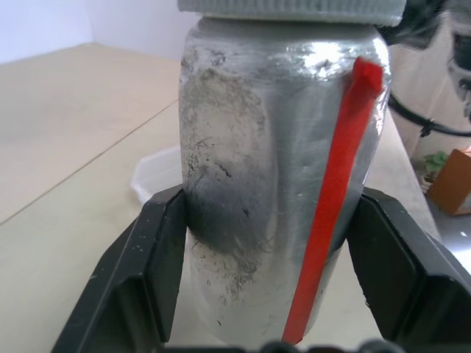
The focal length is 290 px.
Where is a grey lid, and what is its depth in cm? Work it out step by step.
Pixel: (385, 12)
Opposite edges: (199, 12), (402, 12)
Span in the image = 402 - 199 = 203 px
Real span ≈ 4.2 cm
Distance = focal length × real span / span in the image = 290 × 4.2 / 203 = 6.0 cm
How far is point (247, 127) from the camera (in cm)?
6.4
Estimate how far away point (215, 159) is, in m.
0.073
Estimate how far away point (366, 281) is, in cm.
8.0
